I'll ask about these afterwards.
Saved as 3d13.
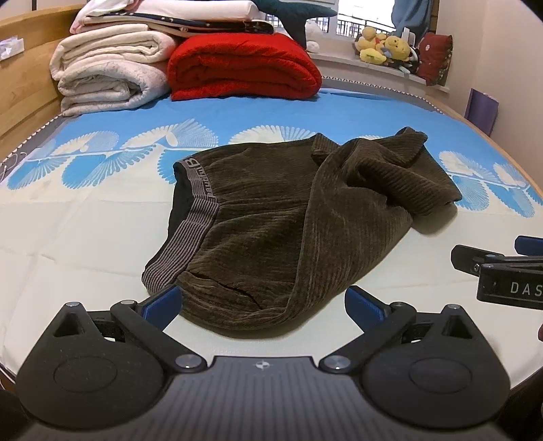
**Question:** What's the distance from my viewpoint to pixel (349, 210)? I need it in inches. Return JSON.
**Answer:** {"value_in": 14.6}

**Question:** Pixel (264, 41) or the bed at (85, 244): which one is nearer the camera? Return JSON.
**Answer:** {"value": "bed at (85, 244)"}

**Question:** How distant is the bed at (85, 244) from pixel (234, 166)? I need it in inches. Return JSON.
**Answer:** {"value_in": 12.2}

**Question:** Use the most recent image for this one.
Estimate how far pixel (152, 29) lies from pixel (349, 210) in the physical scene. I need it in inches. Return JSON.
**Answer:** {"value_in": 40.1}

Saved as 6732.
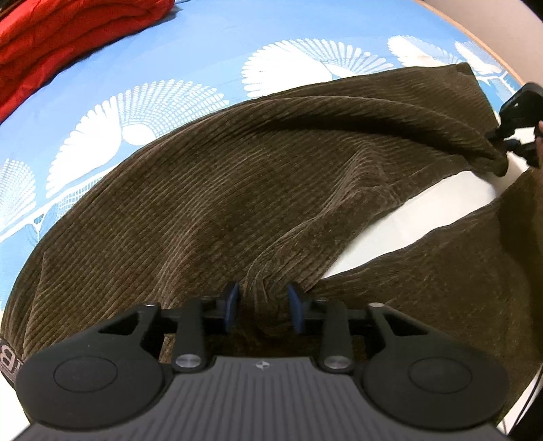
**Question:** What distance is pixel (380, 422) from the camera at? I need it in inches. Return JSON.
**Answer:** {"value_in": 1.5}

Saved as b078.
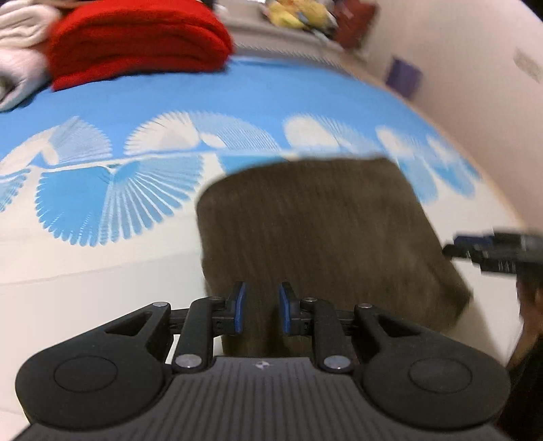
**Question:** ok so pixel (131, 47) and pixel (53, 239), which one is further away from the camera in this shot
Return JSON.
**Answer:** {"value": "pixel (131, 47)"}

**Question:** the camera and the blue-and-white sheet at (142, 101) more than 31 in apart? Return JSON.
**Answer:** {"value": false}

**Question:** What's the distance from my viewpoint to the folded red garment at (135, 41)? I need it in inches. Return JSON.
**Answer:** {"value_in": 19.0}

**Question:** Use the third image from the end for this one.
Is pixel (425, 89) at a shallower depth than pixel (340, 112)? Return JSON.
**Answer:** {"value": false}

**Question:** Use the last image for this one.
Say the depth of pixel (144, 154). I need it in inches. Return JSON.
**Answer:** {"value_in": 13.5}

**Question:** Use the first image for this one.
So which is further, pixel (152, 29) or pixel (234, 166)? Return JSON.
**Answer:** {"value": "pixel (152, 29)"}

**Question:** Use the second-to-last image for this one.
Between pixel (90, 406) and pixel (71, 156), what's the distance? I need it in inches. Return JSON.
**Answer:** {"value_in": 13.3}

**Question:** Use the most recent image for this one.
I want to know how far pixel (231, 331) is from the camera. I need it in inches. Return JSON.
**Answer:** {"value_in": 3.8}

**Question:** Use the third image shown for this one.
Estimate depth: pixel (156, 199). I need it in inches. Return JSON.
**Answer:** {"value_in": 11.6}

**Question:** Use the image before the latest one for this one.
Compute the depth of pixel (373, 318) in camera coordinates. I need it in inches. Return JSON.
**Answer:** {"value_in": 3.4}

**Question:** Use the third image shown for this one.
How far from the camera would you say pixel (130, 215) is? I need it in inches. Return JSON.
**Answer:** {"value_in": 10.6}

